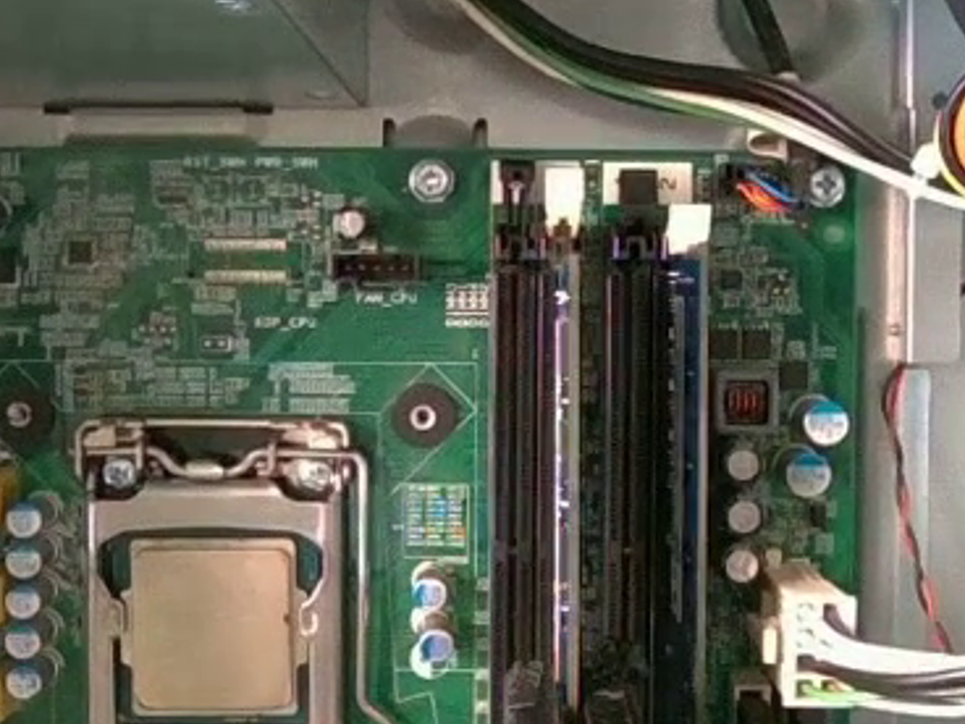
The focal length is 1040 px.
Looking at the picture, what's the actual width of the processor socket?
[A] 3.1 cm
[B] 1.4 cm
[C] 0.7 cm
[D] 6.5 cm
A
